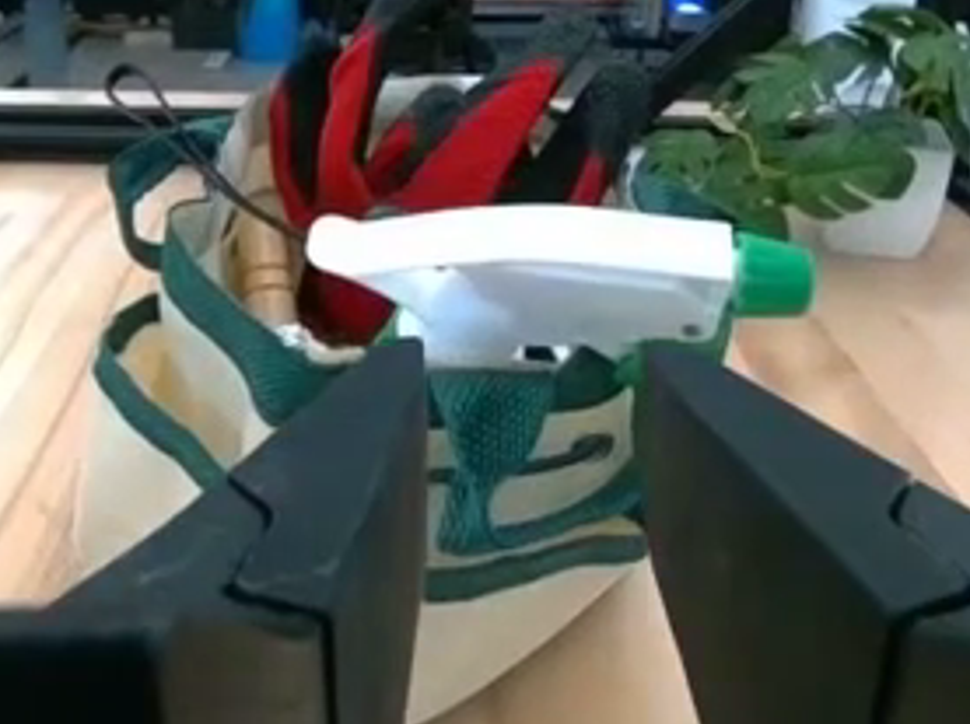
- width of the spray bottle @ x=527, y=274 in scene (inches): 1.1
